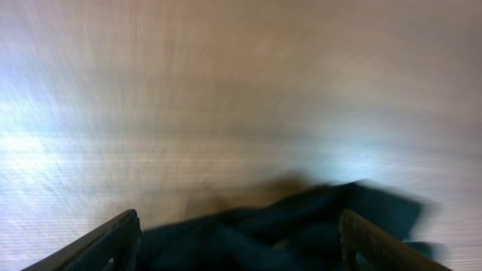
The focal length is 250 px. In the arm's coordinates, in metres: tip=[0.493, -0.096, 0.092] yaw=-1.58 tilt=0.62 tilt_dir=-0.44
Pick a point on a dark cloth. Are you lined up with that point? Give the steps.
Dark cloth: pixel (279, 237)
Going straight down, the gripper lands at: (203, 191)
Gap right in the image ≈ 0.064 m
Gap up in the image ≈ -0.040 m
Image right, in the arm's axes = (cos(yaw), sin(yaw)) = (cos(-1.58), sin(-1.58)) = (-0.009, -1.000)
Image up, in the arm's axes = (-sin(yaw), cos(yaw)) = (1.000, -0.009)
Move = gap right × image right + gap up × image up = 0.064 × (-0.009, -1.000) + (-0.040) × (1.000, -0.009) = (-0.041, -0.064) m
Target = tip + move = (0.493, -0.096) + (-0.041, -0.064) = (0.452, -0.160) m
Length of the move = √((-0.041)² + (-0.064)²) = 0.076 m
Lined up (within 0.02 m)? 0.076 ≥ 0.02, so no
